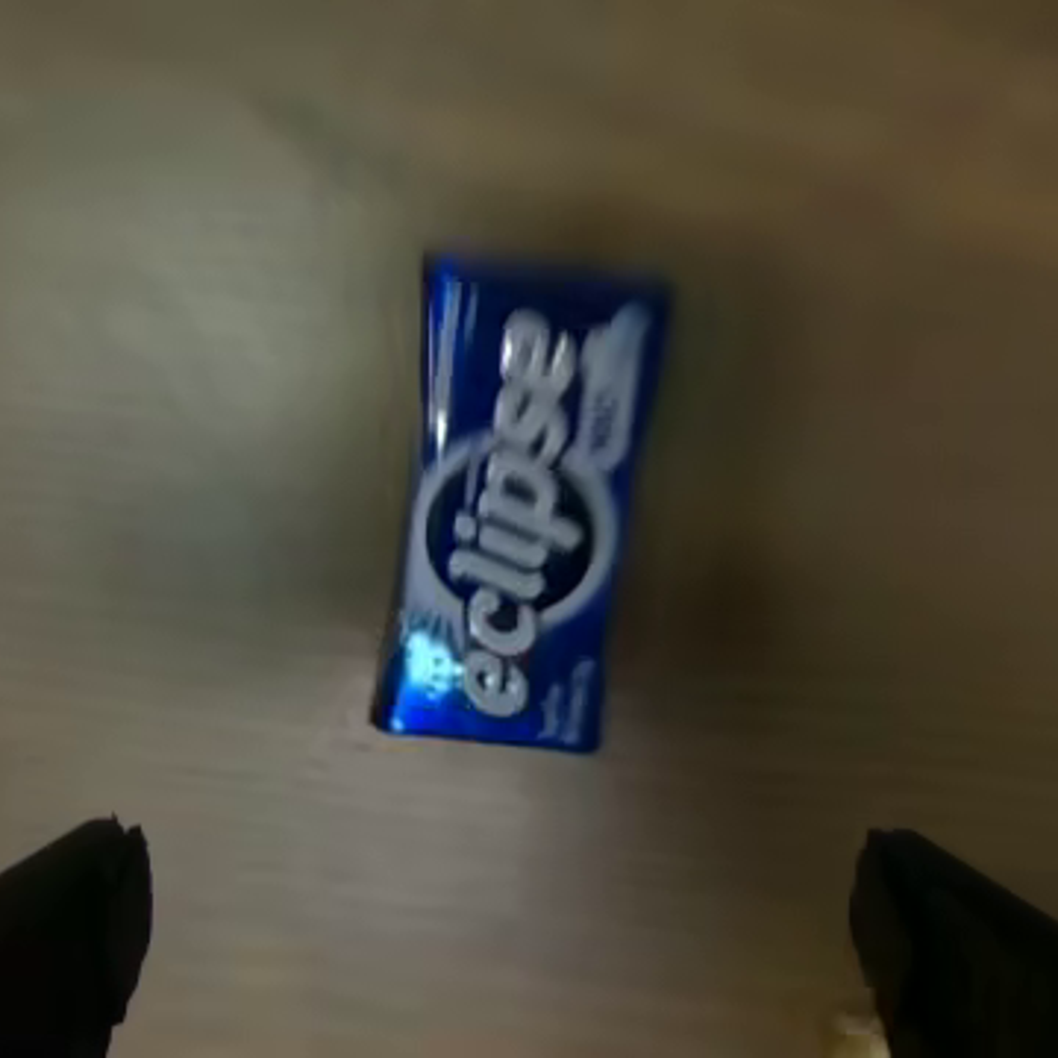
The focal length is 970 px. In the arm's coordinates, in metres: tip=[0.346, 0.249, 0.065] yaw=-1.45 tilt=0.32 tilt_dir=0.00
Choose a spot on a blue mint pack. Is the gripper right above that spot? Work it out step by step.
Blue mint pack: at (524, 504)
Going straight down, the gripper lands at: (503, 671)
Gap right in the picture ≈ 0.002 m
Gap up in the picture ≈ 0.027 m
Picture right, in the arm's axes = (cos(yaw), sin(yaw)) = (cos(-1.45), sin(-1.45)) = (0.121, -0.993)
Picture up, in the arm's axes = (-sin(yaw), cos(yaw)) = (0.993, 0.121)
Move = gap right · picture right + gap up · picture up = 0.002 · (0.121, -0.993) + 0.027 · (0.993, 0.121) = (0.027, 0.001) m
Target = tip + move = (0.346, 0.249) + (0.027, 0.001) = (0.373, 0.250) m
Distance to move = √(0.027² + 0.001²) = 0.027 m
Lined up (within 0.02 m)? 0.027 ≥ 0.02, so no
